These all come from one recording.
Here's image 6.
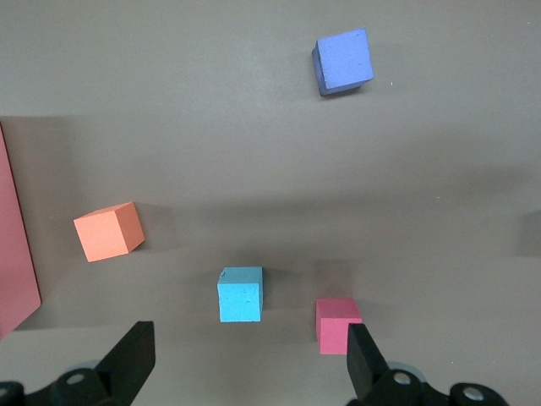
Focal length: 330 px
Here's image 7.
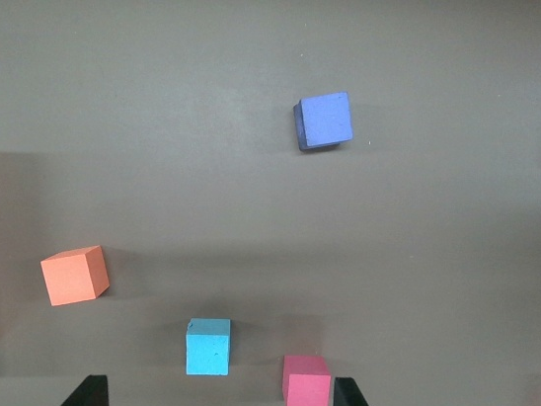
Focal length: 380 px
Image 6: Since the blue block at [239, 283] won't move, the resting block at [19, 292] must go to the right in the image to meet it.
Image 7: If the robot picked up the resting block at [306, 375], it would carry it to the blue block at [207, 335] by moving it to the left in the frame.
